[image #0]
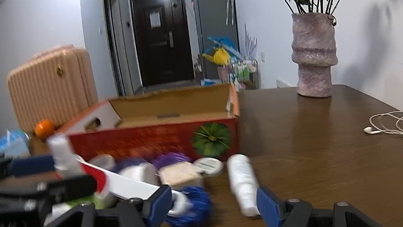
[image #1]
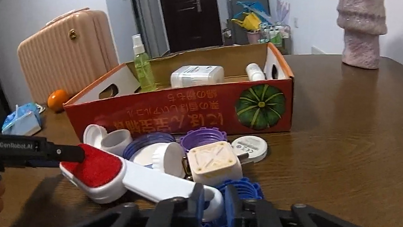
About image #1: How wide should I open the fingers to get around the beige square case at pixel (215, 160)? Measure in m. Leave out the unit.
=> 0.042
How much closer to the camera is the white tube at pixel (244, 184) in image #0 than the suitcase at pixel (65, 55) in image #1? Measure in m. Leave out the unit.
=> 0.231
